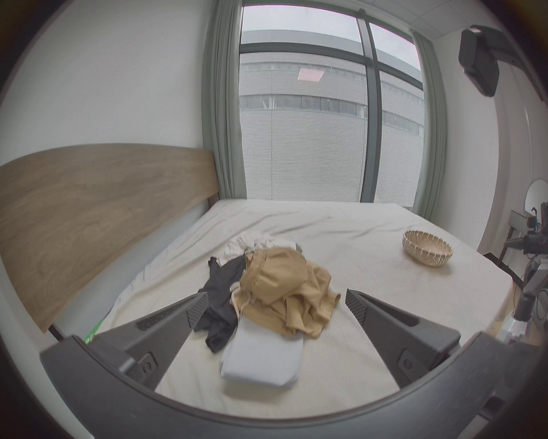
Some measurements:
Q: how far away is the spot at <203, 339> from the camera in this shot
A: Approximately 25.8 centimeters
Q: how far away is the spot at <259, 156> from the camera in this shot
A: Approximately 140.7 centimeters
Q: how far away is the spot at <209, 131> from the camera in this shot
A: Approximately 117.2 centimeters
